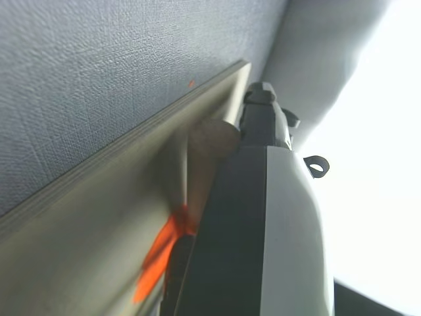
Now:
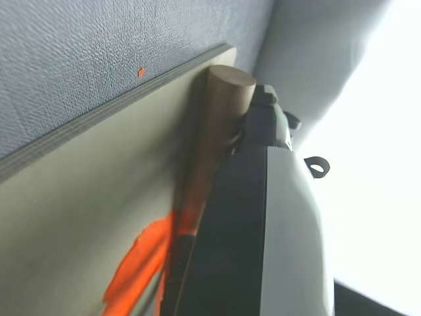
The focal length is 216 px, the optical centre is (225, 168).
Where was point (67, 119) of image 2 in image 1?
[150, 113]
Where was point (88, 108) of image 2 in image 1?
[161, 107]
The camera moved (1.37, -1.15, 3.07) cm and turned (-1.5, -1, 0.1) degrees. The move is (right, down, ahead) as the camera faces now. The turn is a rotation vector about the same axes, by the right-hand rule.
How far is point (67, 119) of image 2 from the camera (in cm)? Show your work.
In image 1: (150, 113)
Lens distortion: small
With the camera's turn undone = (150, 113) rotated by (1.5, 1, -0.1) degrees = (154, 107)
Parallax in x = 154 - 67 = 87 px
Pixels from centre = 154 - 225 = -71 px
Depth = (focal length * move right - pixels from centre * move ahead) / parallax = (216 * 1.37 - (-71) * 3.07) / 87 = (295.92 - (-217.97)) / 87 = 513.89 / 87 = 5.9 cm
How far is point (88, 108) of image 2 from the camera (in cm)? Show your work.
In image 1: (161, 107)
Lens distortion: small
With the camera's turn undone = (161, 107) rotated by (1.5, 1, -0.1) degrees = (164, 101)
Parallax in x = 164 - 88 = 76 px
Pixels from centre = 164 - 225 = -61 px
Depth = (focal length * move right - pixels from centre * move ahead) / parallax = (216 * 1.37 - (-61) * 3.07) / 76 = (295.92 - (-187.27)) / 76 = 483.19 / 76 = 6.4 cm
